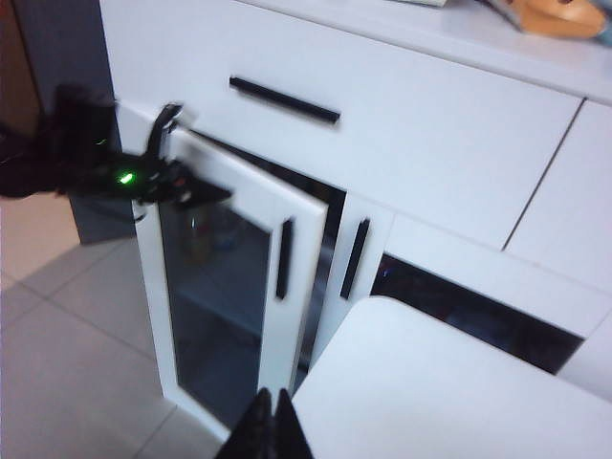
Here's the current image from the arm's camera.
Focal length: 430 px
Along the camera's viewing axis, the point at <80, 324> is 137.2 cm out.
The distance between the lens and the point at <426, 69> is 43.8 cm.
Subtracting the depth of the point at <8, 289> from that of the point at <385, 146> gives -93.0 cm.
